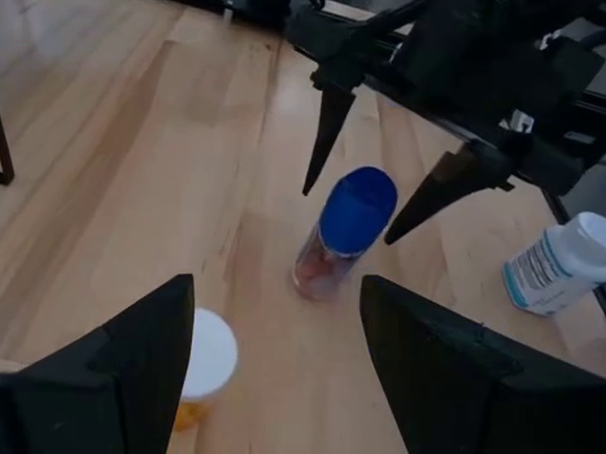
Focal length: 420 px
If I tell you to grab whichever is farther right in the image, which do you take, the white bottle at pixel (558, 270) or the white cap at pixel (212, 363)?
the white bottle
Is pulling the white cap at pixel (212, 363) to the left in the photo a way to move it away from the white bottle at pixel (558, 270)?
yes
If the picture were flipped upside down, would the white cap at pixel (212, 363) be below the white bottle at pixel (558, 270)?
no
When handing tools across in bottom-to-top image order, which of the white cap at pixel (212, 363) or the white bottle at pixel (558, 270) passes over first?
the white cap
